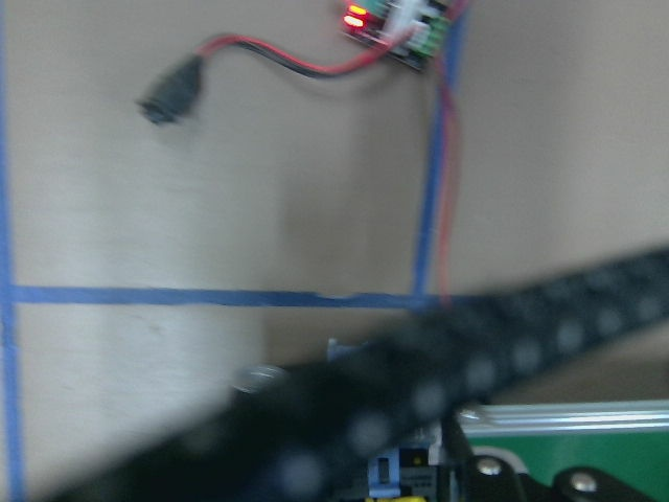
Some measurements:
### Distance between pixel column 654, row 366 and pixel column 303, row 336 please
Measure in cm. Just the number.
22

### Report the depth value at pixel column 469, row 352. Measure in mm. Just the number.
137

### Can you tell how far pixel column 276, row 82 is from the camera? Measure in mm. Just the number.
270

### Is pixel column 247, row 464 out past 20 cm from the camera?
no

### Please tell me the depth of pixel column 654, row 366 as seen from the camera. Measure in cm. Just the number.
31

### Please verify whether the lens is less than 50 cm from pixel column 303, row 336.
yes

